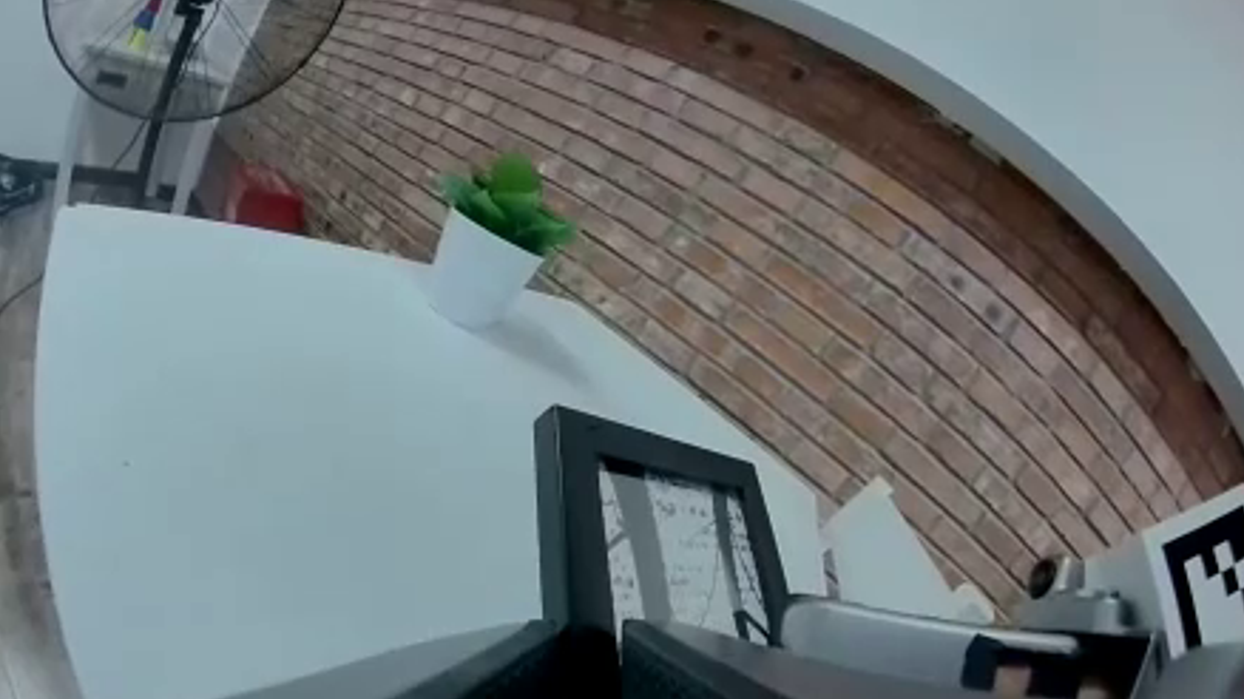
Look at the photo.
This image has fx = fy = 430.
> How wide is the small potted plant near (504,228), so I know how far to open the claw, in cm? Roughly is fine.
10 cm
